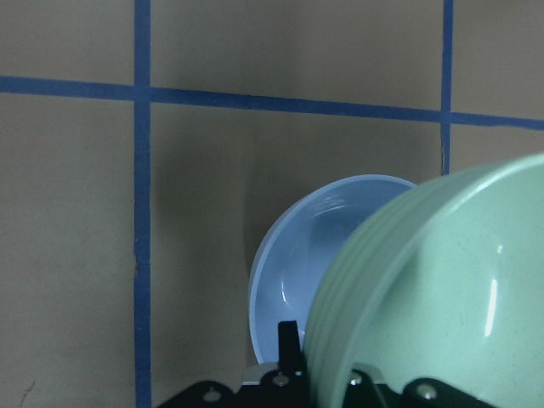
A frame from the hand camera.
At which pixel can you see the blue bowl, and how far away, in cm?
column 314, row 263, 31.0 cm

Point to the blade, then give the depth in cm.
No blade in view, so I can't say.

Locate the green bowl and estimate the distance from the camera (cm).
column 442, row 288, 18.0 cm

Looking at this photo, is the surface at column 515, row 61 farther from the camera than the surface at column 106, row 286?
yes

